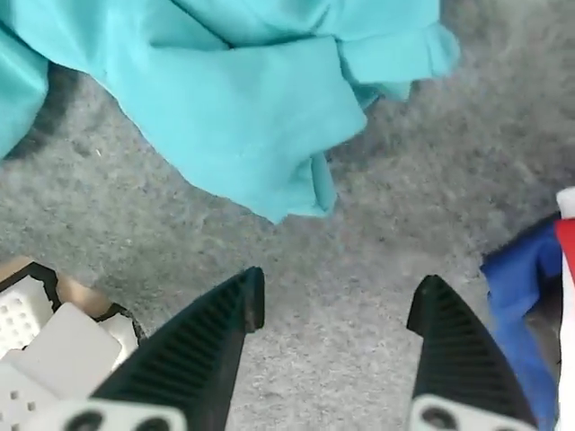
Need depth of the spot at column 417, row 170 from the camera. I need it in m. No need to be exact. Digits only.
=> 0.20
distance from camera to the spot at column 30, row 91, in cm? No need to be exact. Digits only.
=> 18
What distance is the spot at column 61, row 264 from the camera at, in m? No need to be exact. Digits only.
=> 0.24
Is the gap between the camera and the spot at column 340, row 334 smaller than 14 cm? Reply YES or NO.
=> NO
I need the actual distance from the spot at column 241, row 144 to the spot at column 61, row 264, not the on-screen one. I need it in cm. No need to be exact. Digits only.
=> 16
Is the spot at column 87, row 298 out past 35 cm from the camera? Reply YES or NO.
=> NO
